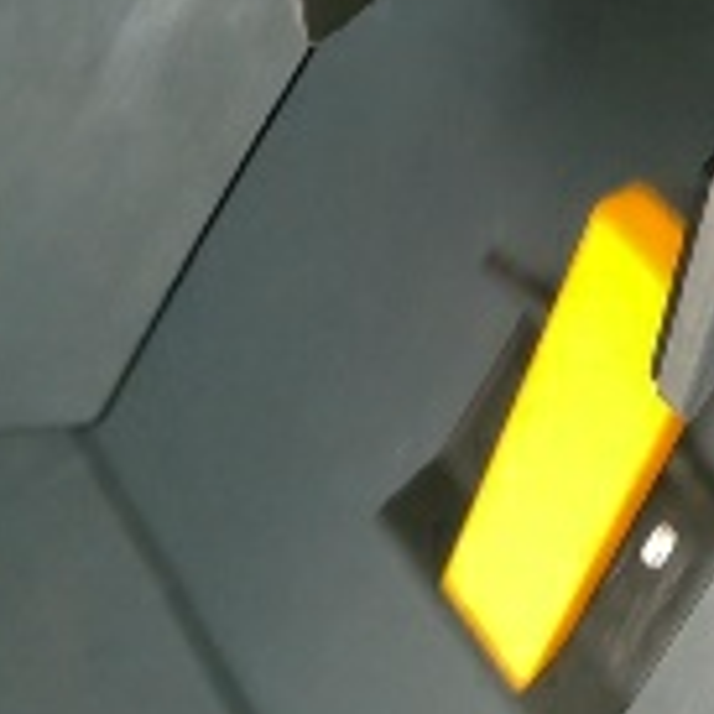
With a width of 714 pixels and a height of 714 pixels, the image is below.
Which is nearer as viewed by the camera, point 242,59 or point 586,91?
point 586,91

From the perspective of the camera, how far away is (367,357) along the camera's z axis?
42.0 centimetres

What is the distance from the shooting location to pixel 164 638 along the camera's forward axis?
45.1cm

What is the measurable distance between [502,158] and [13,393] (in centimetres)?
29.7

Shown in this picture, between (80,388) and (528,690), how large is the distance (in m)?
0.292

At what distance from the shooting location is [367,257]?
0.424 metres

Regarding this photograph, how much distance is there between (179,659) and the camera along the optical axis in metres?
0.447

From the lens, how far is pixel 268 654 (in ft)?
1.430

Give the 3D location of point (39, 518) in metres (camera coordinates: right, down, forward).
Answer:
(-0.175, 0.067, 0.480)

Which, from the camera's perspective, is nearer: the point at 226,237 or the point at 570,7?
the point at 570,7

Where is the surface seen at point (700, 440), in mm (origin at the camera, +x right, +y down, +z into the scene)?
(149, 27, 337)

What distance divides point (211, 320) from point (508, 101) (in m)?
0.191

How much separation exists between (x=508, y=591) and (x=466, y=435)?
0.076 metres

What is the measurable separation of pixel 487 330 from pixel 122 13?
226 mm

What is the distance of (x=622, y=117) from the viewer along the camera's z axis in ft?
1.194

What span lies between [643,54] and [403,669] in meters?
0.248

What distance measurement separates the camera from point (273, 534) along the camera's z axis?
0.439 metres

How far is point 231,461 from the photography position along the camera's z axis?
0.456 metres

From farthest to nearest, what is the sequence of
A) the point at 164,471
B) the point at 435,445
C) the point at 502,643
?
the point at 164,471 > the point at 435,445 > the point at 502,643

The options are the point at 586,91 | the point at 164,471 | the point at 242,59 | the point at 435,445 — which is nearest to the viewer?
the point at 586,91

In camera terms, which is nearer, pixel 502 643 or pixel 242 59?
pixel 502 643

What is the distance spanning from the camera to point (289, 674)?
0.429m

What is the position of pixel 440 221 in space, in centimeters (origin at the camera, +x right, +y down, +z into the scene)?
(4.2, -5.1, 40.6)
